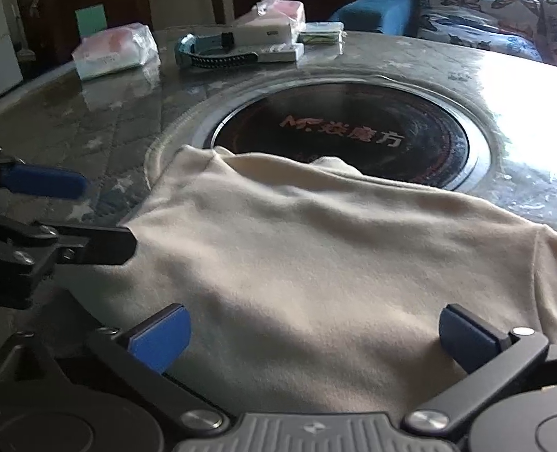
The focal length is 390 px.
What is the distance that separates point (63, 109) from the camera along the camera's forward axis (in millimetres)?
469

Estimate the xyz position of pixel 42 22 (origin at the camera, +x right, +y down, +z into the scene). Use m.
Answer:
(-2.677, -2.197, 3.223)

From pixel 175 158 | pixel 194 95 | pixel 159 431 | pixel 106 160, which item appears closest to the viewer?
pixel 159 431

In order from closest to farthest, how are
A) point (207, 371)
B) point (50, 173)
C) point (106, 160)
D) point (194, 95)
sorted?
point (207, 371) → point (50, 173) → point (106, 160) → point (194, 95)

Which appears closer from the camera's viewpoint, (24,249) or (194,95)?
(24,249)

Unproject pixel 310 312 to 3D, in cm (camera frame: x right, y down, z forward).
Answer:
(1.3, 3.7, 16.3)

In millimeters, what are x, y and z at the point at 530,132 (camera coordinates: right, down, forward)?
(239, -89, 302)

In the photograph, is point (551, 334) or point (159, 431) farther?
point (551, 334)

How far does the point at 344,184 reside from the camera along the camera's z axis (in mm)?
228

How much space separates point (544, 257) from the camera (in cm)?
15.9

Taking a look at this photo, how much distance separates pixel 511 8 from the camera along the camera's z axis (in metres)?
1.37

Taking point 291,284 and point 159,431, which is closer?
point 159,431

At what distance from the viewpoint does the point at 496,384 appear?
0.06 meters

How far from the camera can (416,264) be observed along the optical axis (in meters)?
0.18

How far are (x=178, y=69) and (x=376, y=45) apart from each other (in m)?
0.29

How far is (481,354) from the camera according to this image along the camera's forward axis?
0.10 metres

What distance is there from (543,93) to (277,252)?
409mm

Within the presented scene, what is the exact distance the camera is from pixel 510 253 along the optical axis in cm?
16.7

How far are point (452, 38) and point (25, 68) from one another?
4.29 m

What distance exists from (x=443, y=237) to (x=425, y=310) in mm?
49

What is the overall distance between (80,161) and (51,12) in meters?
4.22

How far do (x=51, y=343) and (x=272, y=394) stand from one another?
0.446 feet

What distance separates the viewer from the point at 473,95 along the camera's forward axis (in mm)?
369
